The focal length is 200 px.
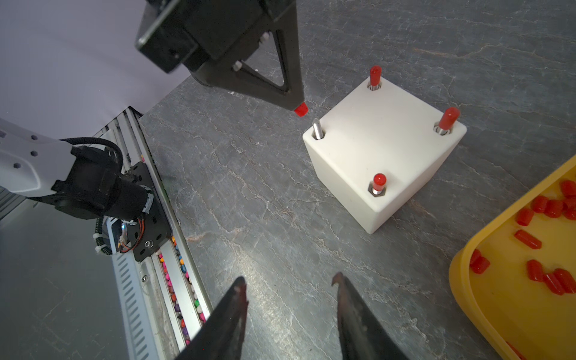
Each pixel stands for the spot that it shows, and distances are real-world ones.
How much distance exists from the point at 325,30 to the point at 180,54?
46.9cm

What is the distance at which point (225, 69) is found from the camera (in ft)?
0.331

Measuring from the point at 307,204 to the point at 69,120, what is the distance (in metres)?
0.635

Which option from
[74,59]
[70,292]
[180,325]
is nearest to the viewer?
[180,325]

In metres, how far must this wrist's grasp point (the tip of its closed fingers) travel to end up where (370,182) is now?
0.117

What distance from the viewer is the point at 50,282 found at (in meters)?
0.381

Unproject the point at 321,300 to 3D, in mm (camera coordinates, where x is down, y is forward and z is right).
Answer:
(145, 251, 40)

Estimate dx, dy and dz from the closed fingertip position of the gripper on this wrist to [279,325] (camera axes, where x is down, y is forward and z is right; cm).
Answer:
(12.5, 15.7, -1.3)

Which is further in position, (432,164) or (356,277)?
(356,277)

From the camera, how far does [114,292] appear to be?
33.6 cm

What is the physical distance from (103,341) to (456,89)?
64.9 cm

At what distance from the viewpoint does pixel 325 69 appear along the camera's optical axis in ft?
1.323

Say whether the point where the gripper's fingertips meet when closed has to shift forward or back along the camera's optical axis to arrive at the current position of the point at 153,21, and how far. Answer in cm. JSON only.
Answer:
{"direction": "back", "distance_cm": 2.4}

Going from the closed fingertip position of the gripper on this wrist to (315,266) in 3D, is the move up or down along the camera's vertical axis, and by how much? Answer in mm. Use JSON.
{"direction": "down", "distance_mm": 62}

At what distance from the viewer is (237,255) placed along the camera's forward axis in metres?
0.303

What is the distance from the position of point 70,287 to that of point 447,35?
79.3cm

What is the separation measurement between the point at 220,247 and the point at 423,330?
0.276m

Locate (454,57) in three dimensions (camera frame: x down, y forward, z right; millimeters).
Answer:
(-181, 333, 272)

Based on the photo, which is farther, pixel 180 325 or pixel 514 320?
pixel 180 325

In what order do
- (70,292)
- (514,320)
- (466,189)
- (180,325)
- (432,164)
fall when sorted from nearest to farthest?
1. (432,164)
2. (514,320)
3. (466,189)
4. (180,325)
5. (70,292)

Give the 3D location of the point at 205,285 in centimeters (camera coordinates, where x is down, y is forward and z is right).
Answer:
(15.2, 29.8, -12.4)

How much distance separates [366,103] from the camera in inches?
8.42

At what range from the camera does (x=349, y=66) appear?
38.9 centimetres

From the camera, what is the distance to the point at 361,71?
0.375 metres

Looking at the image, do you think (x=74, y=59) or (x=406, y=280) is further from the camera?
(x=74, y=59)

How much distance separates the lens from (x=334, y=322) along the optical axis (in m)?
0.238
